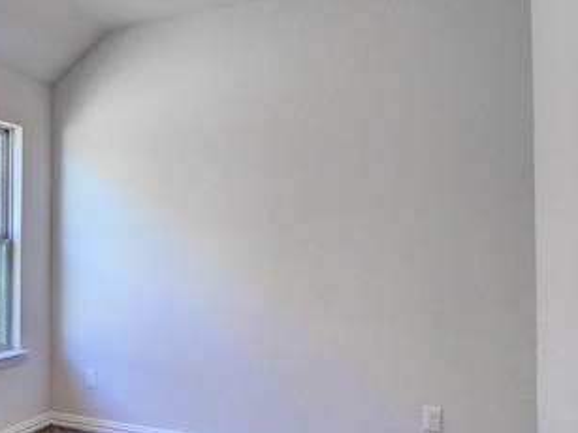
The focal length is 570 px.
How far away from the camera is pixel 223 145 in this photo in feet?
10.4

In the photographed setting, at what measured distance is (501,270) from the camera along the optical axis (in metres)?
2.75

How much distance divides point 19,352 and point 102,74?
1771 millimetres

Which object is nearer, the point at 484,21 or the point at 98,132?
the point at 484,21

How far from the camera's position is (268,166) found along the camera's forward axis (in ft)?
10.1

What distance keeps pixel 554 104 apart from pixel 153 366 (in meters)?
2.35

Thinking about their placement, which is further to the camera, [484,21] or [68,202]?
[68,202]

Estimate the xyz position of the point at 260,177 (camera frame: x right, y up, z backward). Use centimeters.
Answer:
(-17, 21, -310)

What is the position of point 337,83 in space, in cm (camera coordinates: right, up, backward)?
(22, 67, -301)

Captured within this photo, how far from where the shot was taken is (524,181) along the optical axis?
272 centimetres

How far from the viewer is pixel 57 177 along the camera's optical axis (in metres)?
3.46

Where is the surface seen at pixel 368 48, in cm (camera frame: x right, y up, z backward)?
(37, 83, -298)

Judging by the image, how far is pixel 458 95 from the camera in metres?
2.84

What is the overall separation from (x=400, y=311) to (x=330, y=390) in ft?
1.76

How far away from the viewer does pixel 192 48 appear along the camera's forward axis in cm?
326

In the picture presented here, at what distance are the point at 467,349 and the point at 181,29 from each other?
7.46ft

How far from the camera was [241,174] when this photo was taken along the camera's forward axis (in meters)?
3.13

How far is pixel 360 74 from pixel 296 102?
1.12 ft

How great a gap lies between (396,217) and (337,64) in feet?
2.72

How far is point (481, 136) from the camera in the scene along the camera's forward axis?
2.79 m
